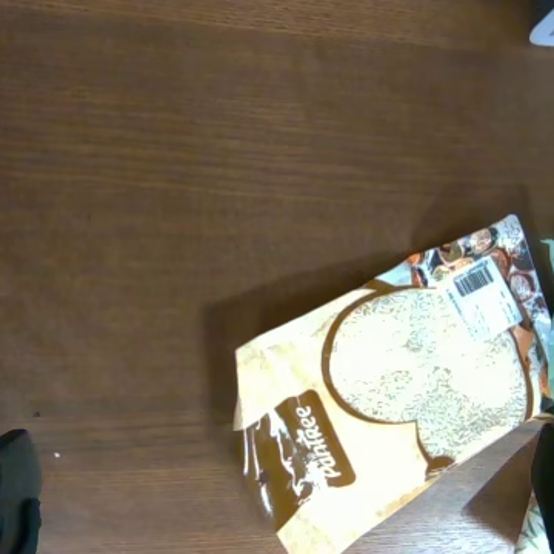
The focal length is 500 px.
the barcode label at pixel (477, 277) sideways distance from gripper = right: 12.5cm
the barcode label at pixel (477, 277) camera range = 33.2cm
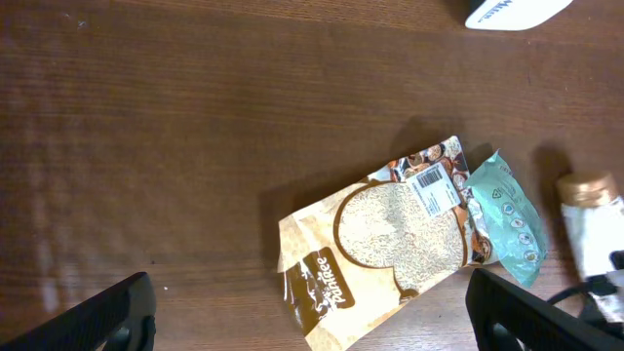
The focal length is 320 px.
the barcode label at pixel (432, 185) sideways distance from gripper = right: 12.6cm
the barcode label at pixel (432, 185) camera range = 33.2cm
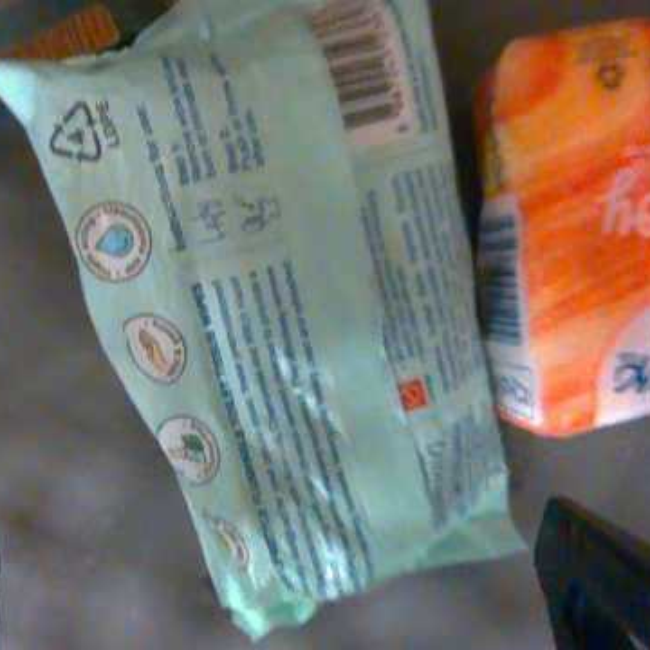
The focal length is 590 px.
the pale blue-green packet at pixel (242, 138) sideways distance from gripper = left: 0.3cm
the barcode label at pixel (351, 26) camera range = 9.4cm
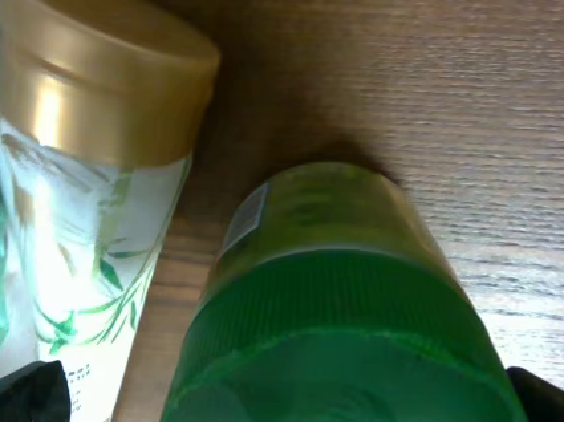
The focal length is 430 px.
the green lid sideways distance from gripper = right: 1.2cm
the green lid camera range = 6.9cm
